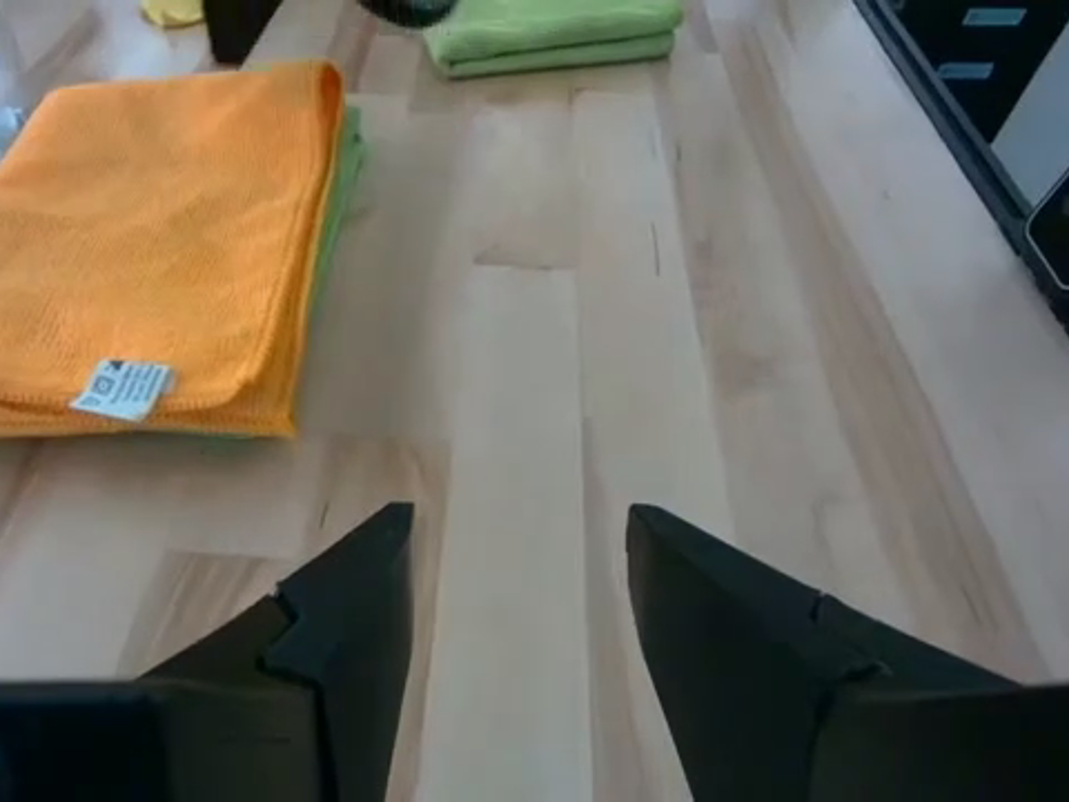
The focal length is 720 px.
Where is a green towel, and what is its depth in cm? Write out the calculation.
Pixel: (502, 34)
Opposite edges: (426, 38), (673, 38)
Size in the image = 673 - 426 = 247 px
Actual size ~ 14.0 cm
Distance from the camera = focal length * actual size / size in the image = 720 * 14.0 / 247 = 40.8 cm
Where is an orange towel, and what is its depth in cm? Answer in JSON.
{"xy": [125, 248], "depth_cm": 27.1}
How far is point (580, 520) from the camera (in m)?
0.223
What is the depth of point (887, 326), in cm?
27.5
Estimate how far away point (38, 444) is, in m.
0.244
